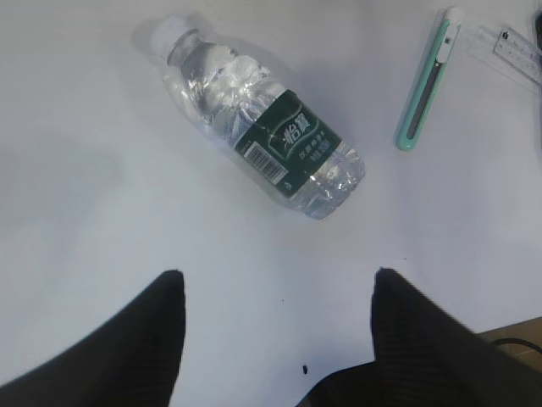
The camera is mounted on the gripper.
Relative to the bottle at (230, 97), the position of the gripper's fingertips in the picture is lower.
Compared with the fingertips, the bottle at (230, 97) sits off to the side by 3.1 cm left.
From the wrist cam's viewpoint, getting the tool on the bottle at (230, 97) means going up.
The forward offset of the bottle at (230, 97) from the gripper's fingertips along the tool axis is 19.0 cm.
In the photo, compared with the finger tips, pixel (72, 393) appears lower.
